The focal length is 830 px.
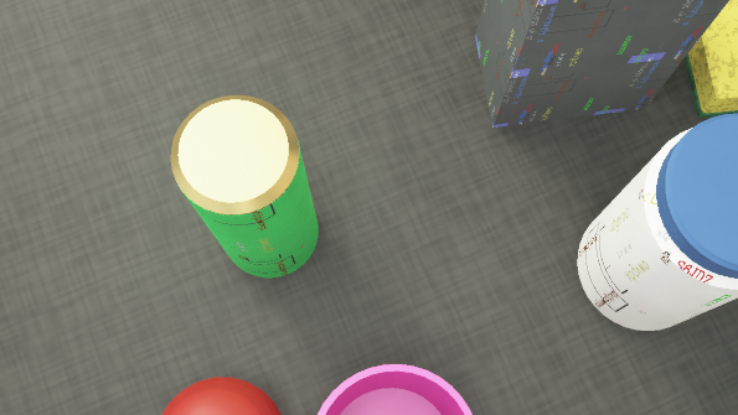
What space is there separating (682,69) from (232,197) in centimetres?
30.7

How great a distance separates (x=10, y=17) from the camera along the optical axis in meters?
0.51

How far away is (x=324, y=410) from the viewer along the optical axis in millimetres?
352

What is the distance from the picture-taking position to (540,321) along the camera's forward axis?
459mm

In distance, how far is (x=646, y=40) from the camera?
1.331ft

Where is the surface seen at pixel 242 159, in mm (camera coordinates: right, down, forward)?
(-52, -20, 345)

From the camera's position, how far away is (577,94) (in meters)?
0.46

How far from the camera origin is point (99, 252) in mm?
472

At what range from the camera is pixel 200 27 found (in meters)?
0.51

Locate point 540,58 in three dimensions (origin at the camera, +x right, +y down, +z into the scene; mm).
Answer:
(85, -74, 410)

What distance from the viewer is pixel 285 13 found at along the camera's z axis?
1.690 ft

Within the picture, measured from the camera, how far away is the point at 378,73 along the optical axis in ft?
1.65

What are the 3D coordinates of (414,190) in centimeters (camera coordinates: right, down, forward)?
(2.7, -1.0, 48.2)
